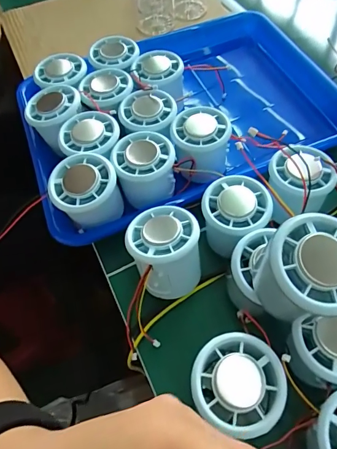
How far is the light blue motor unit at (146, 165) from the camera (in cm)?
35.3
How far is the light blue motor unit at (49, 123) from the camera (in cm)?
38.6
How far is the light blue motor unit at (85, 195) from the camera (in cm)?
33.3
